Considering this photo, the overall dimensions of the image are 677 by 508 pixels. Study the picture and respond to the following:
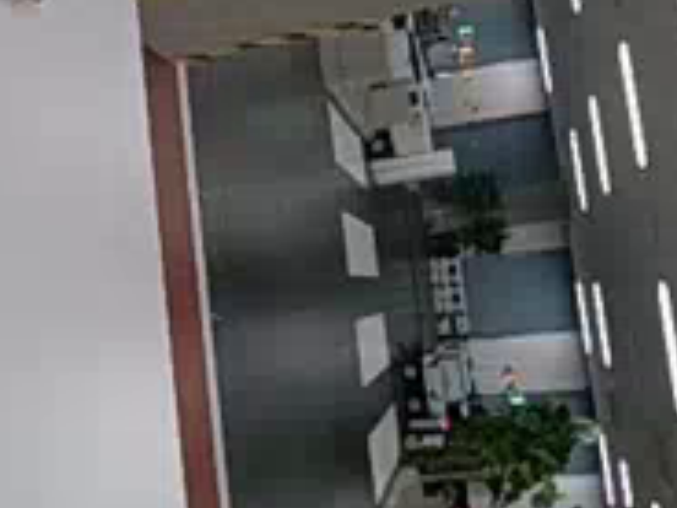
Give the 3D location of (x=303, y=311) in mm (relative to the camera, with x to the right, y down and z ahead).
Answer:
(-229, 341, 4883)

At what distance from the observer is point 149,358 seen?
52.7 centimetres

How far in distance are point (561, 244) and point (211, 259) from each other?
9.361 meters

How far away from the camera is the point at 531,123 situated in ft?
38.976

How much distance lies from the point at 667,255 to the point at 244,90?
17.537 ft

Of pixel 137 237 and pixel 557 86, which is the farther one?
pixel 557 86

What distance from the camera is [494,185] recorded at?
39.392 ft

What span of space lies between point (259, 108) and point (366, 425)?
3058mm

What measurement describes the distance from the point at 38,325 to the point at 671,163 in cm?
773.6

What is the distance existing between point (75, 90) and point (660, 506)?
34.214ft

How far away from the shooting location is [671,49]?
699.5 cm

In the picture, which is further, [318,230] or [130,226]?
[318,230]

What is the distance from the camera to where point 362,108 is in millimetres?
8527

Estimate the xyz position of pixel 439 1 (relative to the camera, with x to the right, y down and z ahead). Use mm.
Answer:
(328, -851, 2767)

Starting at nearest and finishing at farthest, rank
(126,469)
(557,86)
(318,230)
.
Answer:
(126,469) → (318,230) → (557,86)

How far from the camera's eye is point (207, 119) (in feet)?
11.501

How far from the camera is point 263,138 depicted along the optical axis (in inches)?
175.12

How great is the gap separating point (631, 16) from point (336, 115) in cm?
301.1

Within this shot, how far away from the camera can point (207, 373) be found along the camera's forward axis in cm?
308.3

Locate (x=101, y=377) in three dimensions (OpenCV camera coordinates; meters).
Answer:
(-0.140, 0.073, 0.459)

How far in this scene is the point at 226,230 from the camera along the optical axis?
355.3 cm

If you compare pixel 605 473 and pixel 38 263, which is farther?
pixel 605 473

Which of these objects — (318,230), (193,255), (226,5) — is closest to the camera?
(226,5)
